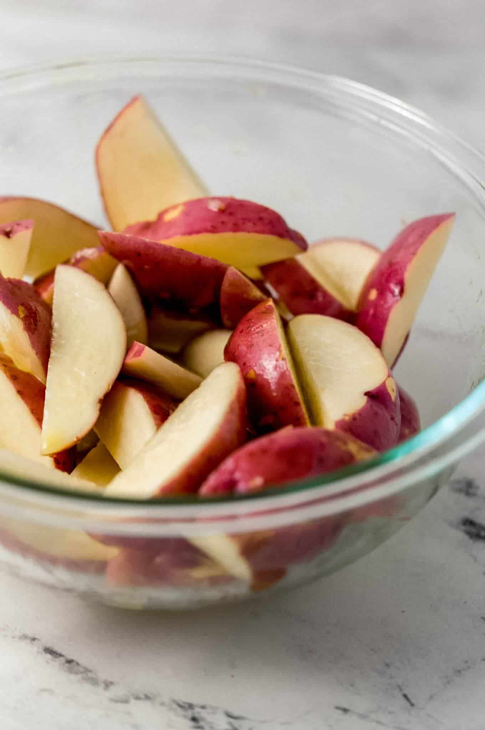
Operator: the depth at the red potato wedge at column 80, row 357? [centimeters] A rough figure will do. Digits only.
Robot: 43
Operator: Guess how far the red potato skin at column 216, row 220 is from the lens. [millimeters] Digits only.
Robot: 462
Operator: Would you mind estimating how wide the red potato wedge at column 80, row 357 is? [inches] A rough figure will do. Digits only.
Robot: 1
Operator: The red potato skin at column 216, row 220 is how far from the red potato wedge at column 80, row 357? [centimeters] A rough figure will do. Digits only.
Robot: 8
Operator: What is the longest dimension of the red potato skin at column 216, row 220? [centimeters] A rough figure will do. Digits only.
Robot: 6
